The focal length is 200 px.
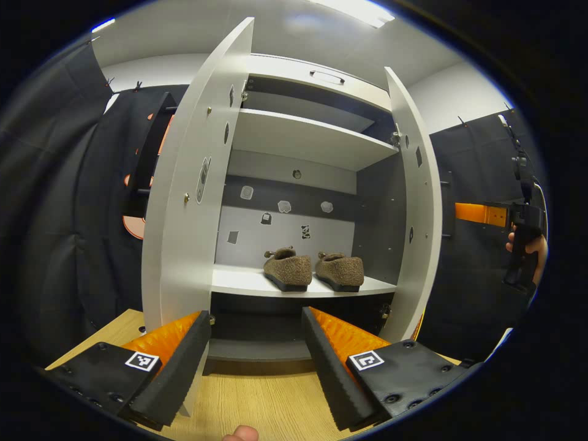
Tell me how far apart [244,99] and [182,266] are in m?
0.49

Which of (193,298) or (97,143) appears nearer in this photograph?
(193,298)

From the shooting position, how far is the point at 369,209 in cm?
69.8

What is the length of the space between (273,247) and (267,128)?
0.45 metres

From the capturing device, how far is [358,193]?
77.9cm

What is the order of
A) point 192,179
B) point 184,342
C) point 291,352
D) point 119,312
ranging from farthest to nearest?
point 119,312 > point 291,352 > point 192,179 > point 184,342

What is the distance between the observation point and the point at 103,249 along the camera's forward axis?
1.909ft

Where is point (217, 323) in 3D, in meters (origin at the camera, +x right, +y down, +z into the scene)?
(-0.237, 0.390, 0.531)

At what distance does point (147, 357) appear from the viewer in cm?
5.0

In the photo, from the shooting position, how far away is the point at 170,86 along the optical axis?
2.366 ft

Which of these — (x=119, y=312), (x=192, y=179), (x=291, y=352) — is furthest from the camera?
(x=119, y=312)

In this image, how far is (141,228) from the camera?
65.2cm

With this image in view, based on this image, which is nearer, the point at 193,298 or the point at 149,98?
the point at 193,298

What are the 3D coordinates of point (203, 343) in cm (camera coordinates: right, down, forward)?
(-6.1, 10.5, 10.6)

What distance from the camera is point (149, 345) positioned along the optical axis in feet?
0.21

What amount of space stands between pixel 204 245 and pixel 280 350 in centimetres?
42.9

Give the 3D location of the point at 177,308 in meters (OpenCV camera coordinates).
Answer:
(-0.098, 0.090, 0.134)

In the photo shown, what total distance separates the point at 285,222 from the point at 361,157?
384 millimetres

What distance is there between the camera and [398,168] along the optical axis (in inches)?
21.41

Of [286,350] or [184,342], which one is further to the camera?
[286,350]

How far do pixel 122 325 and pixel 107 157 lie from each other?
2.988ft

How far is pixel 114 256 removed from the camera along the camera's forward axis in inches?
23.96

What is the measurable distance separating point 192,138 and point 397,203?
1.930ft
